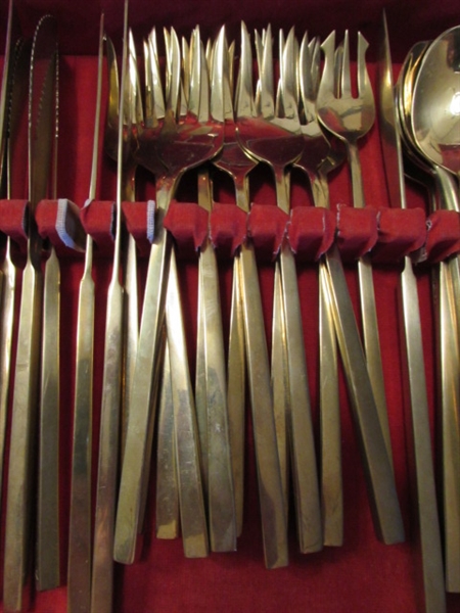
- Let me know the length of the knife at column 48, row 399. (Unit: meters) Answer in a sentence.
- Measured along its longest side, the knife at column 48, row 399 is about 0.178 meters.
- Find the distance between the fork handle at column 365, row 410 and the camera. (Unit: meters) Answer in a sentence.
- Along the camera's viewing axis, the fork handle at column 365, row 410 is 0.226 meters out.
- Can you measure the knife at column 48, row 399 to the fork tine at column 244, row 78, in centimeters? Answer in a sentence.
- The segment joining the knife at column 48, row 399 and the fork tine at column 244, row 78 has a length of 16.3 centimeters.
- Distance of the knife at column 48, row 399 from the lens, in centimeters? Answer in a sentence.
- From where the picture was taken, the knife at column 48, row 399 is about 22.3 centimeters away.
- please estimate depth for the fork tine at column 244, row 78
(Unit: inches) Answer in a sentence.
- Measured from the camera, the fork tine at column 244, row 78 is 11.4 inches away.
